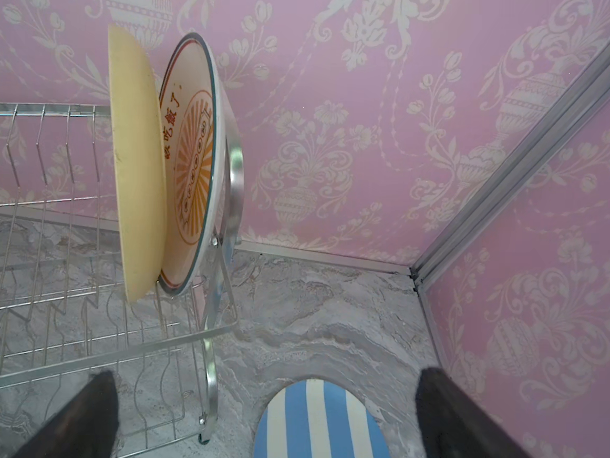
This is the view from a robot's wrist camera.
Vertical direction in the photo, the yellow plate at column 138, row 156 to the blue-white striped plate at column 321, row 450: down.
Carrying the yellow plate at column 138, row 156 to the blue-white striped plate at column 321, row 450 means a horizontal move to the right in the frame.
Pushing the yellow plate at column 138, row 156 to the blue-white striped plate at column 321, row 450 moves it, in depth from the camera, farther
